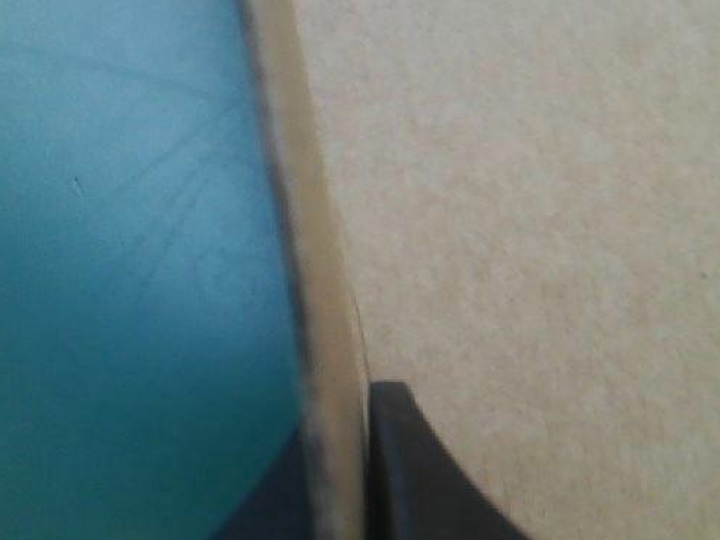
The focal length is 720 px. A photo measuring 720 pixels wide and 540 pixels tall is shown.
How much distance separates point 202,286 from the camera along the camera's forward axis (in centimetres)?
20.7

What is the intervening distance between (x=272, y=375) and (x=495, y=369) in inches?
2.50

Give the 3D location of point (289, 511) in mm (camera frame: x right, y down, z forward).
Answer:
(-8, 26, 81)

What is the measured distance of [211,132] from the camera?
0.703 ft

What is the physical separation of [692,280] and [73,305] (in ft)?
0.590

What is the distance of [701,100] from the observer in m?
0.227

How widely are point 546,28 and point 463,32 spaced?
0.087ft

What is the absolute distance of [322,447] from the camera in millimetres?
96

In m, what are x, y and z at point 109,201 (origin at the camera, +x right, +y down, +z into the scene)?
(-0.073, -0.020, 0.209)

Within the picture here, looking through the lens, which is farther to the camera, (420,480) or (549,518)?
(549,518)

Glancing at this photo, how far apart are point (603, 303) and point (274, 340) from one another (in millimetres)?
97

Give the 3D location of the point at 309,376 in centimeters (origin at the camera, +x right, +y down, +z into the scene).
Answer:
(-1.4, 3.0, 20.6)

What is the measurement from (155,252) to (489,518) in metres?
0.152

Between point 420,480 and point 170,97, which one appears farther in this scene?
point 170,97

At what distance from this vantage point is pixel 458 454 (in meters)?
0.206

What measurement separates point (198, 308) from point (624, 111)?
142mm

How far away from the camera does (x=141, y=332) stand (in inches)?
8.05

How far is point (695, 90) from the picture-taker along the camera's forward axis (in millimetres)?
226

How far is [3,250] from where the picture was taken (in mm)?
206

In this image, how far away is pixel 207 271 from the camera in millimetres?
208

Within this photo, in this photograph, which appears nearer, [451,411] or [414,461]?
[414,461]
